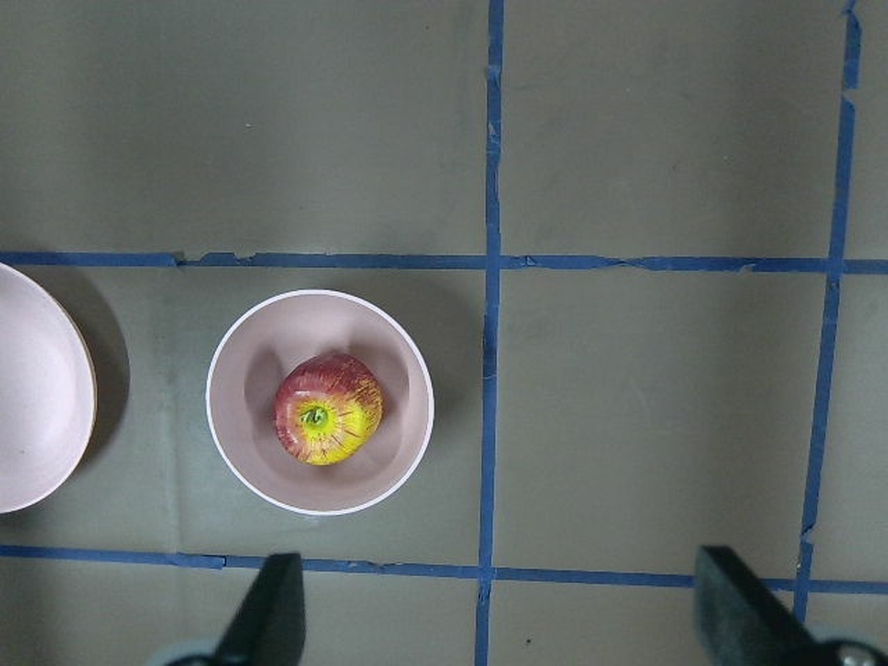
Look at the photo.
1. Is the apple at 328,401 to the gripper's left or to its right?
Hmm, left.
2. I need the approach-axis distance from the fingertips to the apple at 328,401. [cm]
The apple at 328,401 is 25 cm ahead.
